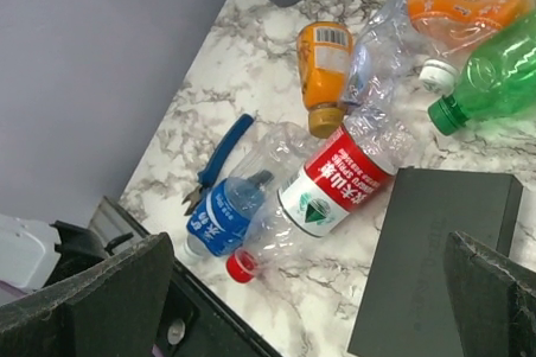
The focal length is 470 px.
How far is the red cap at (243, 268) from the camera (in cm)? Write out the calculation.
True size ≈ 3.1 cm
Edge pixels: (231, 256), (253, 278)
Apparent size = √((253 − 231)² + (278 − 256)²) = 31 px
Distance = focal length × true size ÷ apparent size = 470 × 3.1 ÷ 31 = 47.0 cm
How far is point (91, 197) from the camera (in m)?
0.797
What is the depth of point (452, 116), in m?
0.373
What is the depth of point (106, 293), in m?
0.105
